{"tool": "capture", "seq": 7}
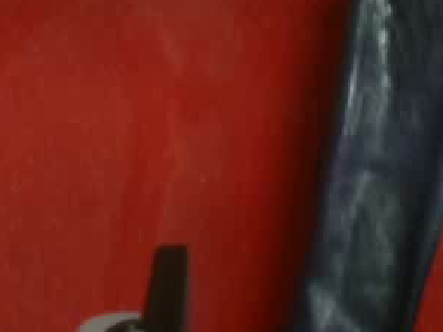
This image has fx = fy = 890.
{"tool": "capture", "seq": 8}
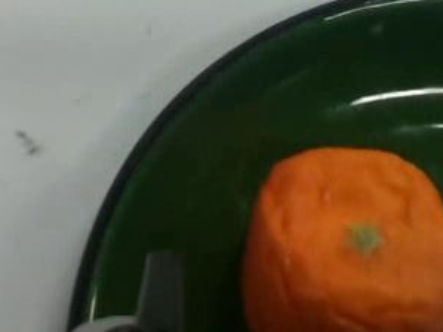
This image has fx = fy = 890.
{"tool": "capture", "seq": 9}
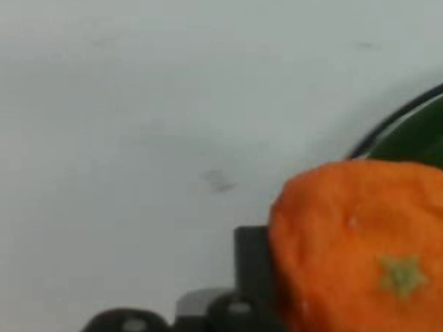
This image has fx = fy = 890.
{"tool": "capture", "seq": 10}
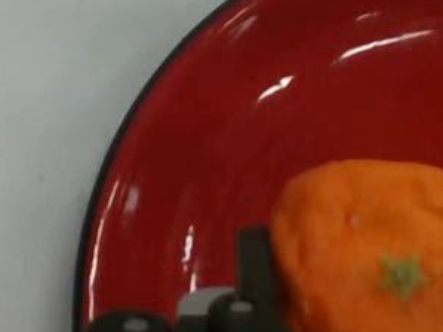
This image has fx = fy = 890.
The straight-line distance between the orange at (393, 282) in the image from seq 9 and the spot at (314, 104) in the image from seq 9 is 20.1 centimeters.
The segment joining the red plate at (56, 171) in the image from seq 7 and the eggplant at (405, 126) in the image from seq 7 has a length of 10.4 centimeters.
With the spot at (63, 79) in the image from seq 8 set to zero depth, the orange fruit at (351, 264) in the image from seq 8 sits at -7.6 centimeters.
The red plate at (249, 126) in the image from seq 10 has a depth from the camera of 30.0 centimeters.
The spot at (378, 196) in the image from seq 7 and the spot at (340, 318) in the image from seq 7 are 3.0 centimeters apart.
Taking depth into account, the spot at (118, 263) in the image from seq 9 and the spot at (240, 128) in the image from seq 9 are 7.0 centimeters apart.
